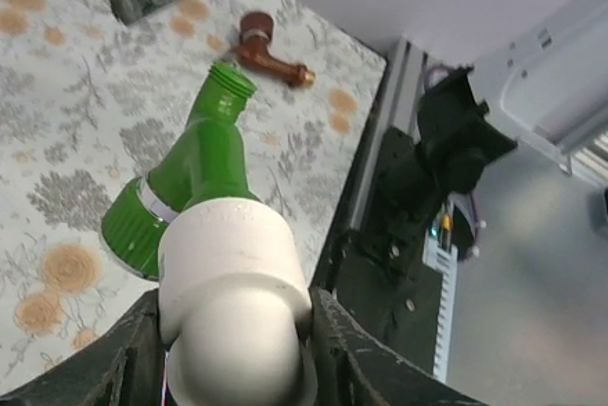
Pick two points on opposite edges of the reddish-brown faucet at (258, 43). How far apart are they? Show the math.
True span ≈ 8.7 cm
Edges: (241, 20), (289, 84)
Span in the image = sqrt((289 - 241)^2 + (84 - 20)^2) = 80 px
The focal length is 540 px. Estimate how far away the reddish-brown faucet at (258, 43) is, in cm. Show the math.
Distance from the camera = focal length * true span / span in the image = 540 * 8.7 / 80 = 58.7 cm
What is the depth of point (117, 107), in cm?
49.0
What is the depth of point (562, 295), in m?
0.62
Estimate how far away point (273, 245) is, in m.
0.13
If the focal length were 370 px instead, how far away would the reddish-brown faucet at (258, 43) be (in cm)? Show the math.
Distance from the camera = focal length * true span / span in the image = 370 * 8.7 / 80 = 40.2 cm
